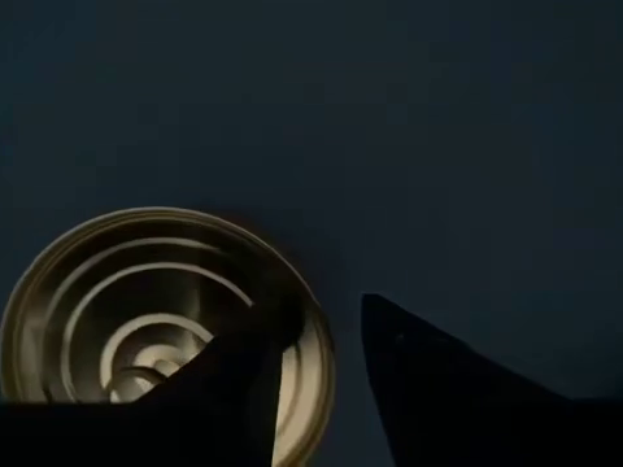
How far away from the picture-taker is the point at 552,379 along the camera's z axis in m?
0.16

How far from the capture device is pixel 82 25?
0.13m

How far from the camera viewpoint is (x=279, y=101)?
0.452 ft

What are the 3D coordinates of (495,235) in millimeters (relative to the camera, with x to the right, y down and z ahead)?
(64, 1, 150)

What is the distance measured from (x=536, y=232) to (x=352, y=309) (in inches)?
2.73

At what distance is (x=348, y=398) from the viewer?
159 millimetres

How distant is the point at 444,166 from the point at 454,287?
0.141 feet

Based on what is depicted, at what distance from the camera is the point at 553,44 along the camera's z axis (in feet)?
0.46

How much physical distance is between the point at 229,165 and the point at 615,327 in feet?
0.49

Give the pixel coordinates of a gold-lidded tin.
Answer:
(127, 323)

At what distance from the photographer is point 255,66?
13.5cm

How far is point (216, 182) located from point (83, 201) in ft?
0.15

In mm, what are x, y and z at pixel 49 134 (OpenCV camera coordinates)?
(-88, -33, 136)

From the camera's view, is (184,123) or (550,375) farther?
(550,375)

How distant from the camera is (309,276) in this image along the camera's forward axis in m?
0.15

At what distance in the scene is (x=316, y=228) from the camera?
146 millimetres

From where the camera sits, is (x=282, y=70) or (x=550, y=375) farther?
(x=550, y=375)
